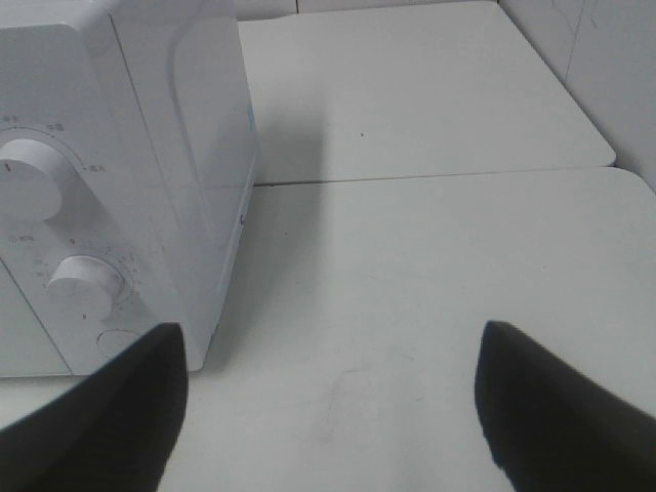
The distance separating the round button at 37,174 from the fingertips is 7 in.
